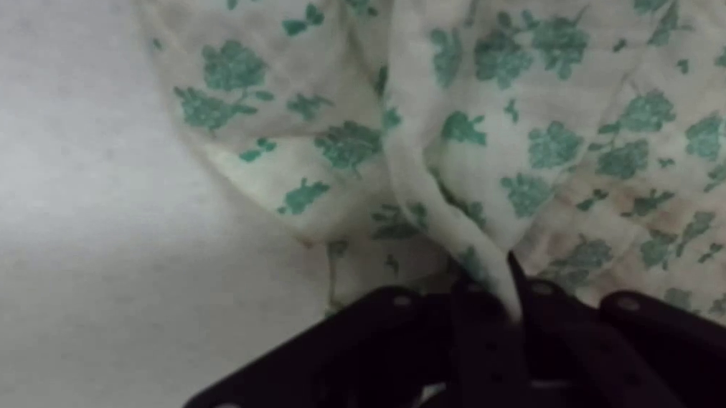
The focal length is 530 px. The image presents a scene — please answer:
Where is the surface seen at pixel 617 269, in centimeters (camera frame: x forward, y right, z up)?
(17.4, 8.6, -2.2)

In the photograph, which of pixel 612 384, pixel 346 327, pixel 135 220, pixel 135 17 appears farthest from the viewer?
pixel 135 220

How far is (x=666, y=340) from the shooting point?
107mm

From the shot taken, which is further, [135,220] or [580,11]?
[135,220]

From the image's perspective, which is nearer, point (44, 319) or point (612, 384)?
point (612, 384)

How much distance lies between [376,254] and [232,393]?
0.079m

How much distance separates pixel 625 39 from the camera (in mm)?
139

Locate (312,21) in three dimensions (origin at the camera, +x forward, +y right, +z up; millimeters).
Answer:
(127, -12, 44)

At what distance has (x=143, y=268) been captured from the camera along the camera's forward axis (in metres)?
0.167

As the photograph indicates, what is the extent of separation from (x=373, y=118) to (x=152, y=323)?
10.1 cm

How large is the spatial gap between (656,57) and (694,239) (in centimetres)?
6.7

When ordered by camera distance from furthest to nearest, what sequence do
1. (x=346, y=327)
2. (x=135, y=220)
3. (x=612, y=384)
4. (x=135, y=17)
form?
(x=135, y=220)
(x=135, y=17)
(x=346, y=327)
(x=612, y=384)

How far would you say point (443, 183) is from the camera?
0.487ft

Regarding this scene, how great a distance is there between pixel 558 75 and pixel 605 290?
7.9cm

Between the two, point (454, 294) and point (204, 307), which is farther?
point (204, 307)

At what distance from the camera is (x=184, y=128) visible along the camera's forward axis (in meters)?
0.143

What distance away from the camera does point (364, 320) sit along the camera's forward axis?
112 mm

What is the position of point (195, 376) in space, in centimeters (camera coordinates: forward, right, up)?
(18.7, -5.9, -6.1)

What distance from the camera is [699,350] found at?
102mm

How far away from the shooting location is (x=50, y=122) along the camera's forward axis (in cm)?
14.5

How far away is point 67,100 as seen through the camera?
143 millimetres

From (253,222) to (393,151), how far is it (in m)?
0.048

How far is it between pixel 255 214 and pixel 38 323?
0.083m
